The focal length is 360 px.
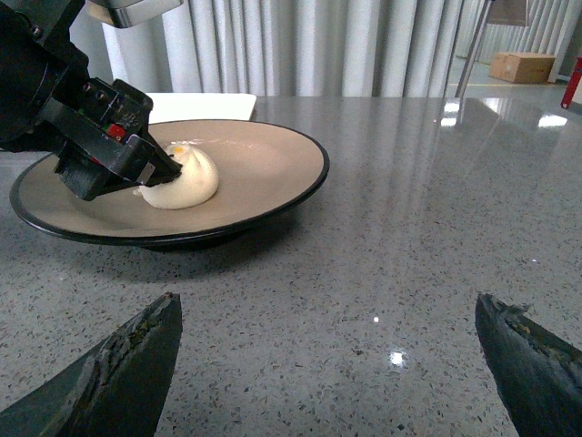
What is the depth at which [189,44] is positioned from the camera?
0.664 m

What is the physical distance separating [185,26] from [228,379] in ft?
2.172

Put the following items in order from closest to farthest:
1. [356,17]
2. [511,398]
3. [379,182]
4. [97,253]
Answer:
1. [511,398]
2. [97,253]
3. [379,182]
4. [356,17]

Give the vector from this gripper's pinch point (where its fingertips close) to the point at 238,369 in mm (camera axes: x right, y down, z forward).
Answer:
(-33, 47, 72)

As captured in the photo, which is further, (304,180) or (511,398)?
(304,180)

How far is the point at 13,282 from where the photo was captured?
0.734 feet

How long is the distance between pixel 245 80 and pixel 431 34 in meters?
0.354

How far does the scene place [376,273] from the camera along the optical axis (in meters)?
0.237

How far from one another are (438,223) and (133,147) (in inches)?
9.15

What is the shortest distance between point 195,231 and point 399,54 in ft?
2.069

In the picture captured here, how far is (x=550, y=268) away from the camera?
0.805ft

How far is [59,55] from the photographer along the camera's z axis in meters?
0.179

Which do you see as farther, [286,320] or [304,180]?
[304,180]

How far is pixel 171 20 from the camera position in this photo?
2.104 ft

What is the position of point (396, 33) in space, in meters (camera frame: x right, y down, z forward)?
(0.194, -0.348, 0.659)

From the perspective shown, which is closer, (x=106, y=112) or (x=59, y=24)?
(x=59, y=24)

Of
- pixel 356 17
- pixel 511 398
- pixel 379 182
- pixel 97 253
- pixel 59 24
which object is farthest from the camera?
pixel 356 17

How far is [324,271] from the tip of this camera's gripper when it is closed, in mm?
138

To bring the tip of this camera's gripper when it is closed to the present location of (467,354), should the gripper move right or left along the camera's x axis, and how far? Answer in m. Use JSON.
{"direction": "right", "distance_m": 0.082}

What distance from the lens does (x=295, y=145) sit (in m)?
0.323

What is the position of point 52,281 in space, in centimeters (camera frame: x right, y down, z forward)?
(-15.0, 3.7, 22.5)

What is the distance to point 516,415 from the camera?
8.4cm

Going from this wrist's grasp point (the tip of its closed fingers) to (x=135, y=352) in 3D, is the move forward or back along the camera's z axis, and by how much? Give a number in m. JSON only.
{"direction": "back", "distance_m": 0.025}

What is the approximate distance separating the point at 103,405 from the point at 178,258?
186 mm

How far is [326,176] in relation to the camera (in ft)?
0.824

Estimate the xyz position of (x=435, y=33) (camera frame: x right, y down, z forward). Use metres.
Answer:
(0.262, -0.345, 0.653)

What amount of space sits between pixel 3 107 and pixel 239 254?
0.495 ft
